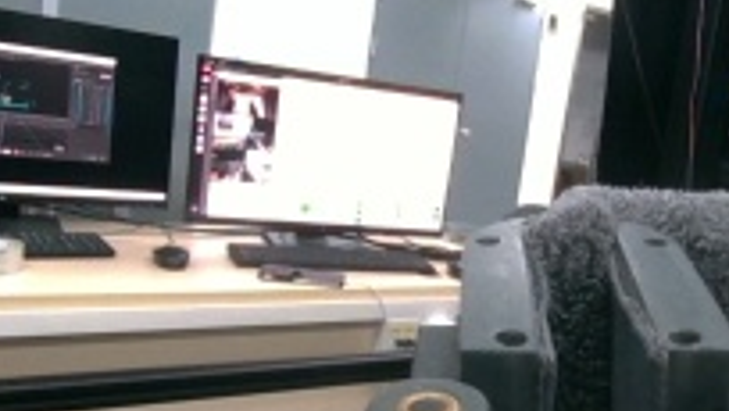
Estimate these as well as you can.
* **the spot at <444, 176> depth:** 1.94 m
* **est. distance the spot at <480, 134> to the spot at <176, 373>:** 3.72 m
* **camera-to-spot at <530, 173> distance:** 5.03 m
